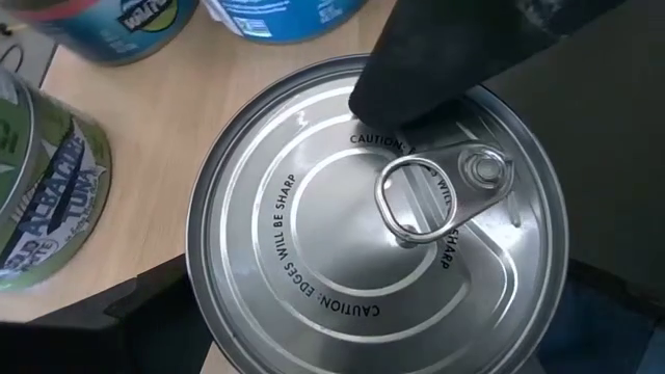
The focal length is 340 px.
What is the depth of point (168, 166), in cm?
14.0
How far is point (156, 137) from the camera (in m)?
0.146
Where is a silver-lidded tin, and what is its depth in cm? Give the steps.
Location: (336, 294)
Endpoints: (189, 214), (564, 214)
Span in the image = 564 - 189 = 375 px
Physical span ≈ 8.6 cm
Depth = focal length · physical span / span in the image = 340 · 8.6 / 375 = 7.8 cm
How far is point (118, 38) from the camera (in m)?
0.150
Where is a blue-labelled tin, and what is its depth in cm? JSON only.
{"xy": [114, 30], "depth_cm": 14.6}
